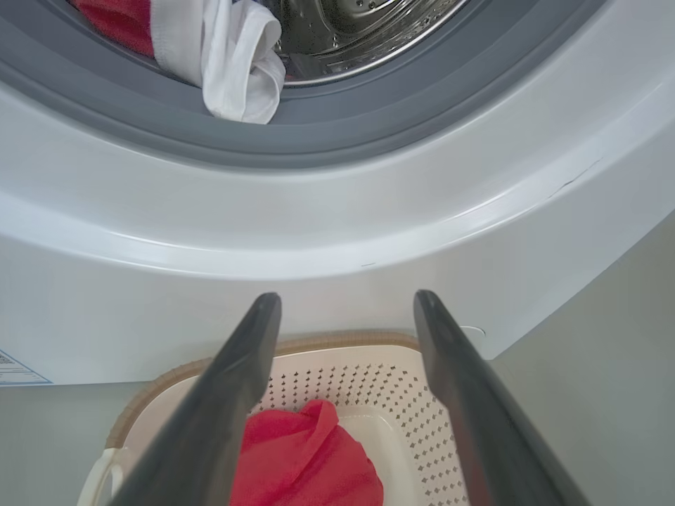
Compare the depth of the spot at (x=198, y=221) and the red garment at pixel (x=305, y=464); which is closer to the camera? Answer in a sentence. Comparing the spot at (x=198, y=221) and the red garment at pixel (x=305, y=464), the smaller distance from the camera belongs to the spot at (x=198, y=221).
What is the depth value of the spot at (x=44, y=42)? Answer in a sentence. The camera sees the spot at (x=44, y=42) at a depth of 15.4 cm.
Judging by depth only, is the spot at (x=569, y=427) nearer to the viewer than the spot at (x=525, y=174)? Yes or no? No.
How far is the red garment at pixel (x=305, y=464) away from the spot at (x=44, y=42)? Answer in a sentence. The Euclidean distance from the red garment at pixel (x=305, y=464) to the spot at (x=44, y=42) measures 32.6 cm.
Tell me the distance from the camera to the spot at (x=441, y=81). Answer in a sentence. The camera sees the spot at (x=441, y=81) at a depth of 18.0 cm.
